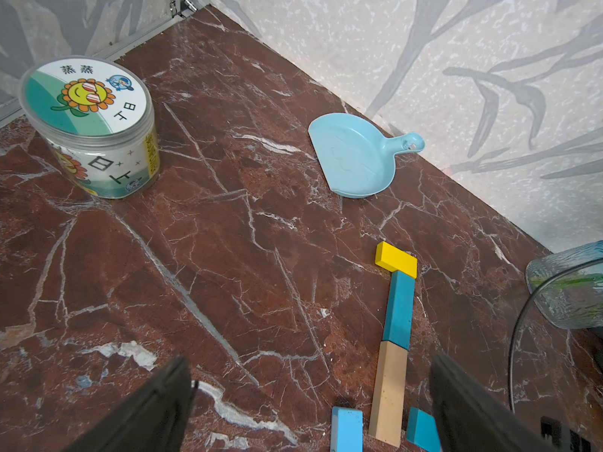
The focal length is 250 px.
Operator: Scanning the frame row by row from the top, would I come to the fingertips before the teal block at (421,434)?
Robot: Yes.
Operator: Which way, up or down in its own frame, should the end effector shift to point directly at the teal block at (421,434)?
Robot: Down.
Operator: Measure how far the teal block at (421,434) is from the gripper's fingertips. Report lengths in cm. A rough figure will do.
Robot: 26 cm.
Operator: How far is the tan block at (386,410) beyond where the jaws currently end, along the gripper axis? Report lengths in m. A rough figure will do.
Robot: 0.09 m.
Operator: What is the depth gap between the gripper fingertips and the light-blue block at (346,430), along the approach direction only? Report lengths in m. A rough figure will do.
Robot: 0.07 m.
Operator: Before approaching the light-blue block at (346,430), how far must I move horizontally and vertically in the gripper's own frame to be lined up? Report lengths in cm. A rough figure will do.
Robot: Right by 4 cm / down by 19 cm.
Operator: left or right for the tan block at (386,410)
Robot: Right.
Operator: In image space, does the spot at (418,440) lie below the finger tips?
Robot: Yes.
